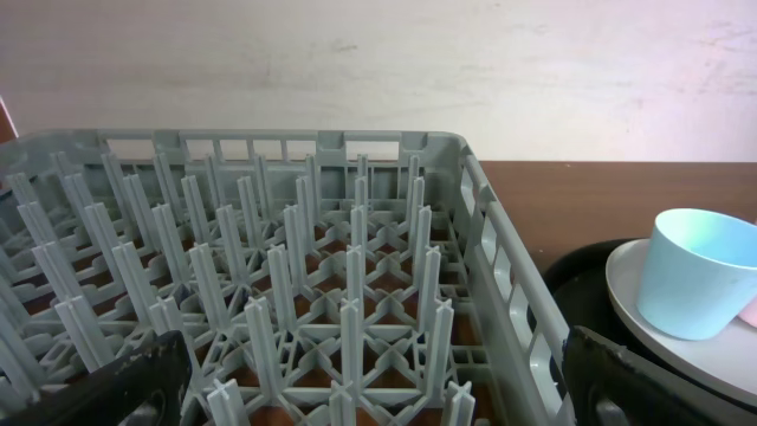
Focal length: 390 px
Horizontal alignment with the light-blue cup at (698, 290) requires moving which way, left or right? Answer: Right.
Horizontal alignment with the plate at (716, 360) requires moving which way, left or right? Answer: Right.
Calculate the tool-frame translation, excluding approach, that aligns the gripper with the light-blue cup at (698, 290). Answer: 22.9 centimetres to the right / 9.7 centimetres down.
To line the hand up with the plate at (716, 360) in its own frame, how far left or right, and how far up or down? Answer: 25.8 centimetres to the right / 15.6 centimetres down.
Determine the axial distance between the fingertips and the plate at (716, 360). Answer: 14.1 centimetres.
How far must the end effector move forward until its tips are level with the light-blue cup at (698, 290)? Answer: 15.0 centimetres.
